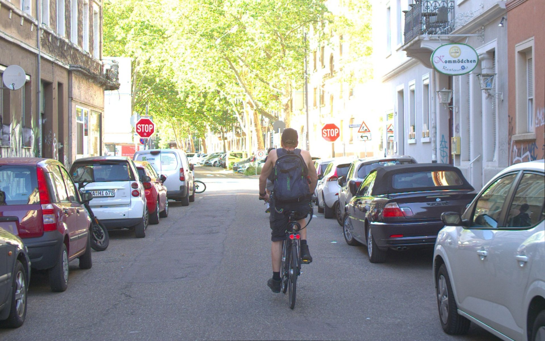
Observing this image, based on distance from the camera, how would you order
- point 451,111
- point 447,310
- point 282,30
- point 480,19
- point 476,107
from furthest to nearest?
point 282,30, point 451,111, point 476,107, point 480,19, point 447,310

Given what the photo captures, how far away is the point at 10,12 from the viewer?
81.7ft

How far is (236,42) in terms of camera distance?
2603 inches

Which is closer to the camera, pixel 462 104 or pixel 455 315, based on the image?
pixel 455 315

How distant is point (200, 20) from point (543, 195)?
6140cm

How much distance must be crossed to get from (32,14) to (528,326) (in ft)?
75.3

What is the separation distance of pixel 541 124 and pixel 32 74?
488 inches

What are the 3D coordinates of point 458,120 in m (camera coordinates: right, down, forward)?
(5.53, -1.34, 28.61)

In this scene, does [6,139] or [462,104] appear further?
[462,104]

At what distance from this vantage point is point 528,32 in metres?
19.9

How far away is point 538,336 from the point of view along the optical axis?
6.18 metres

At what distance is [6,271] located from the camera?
783 centimetres

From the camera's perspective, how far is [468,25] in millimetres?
22915

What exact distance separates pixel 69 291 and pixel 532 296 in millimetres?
6246

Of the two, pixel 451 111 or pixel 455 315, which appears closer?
pixel 455 315

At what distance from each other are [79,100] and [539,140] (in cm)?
1930

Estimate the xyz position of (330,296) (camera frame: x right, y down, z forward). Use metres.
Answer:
(0.65, 1.39, 10.53)

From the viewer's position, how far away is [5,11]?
79.9ft

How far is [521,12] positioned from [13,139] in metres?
13.4

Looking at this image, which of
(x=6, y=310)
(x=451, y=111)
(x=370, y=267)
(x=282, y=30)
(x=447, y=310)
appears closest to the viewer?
(x=6, y=310)

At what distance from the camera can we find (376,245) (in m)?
13.9

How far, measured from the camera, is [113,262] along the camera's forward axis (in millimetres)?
14170

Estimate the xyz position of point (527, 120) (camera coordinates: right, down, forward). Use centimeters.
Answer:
(530, -94, 2007)
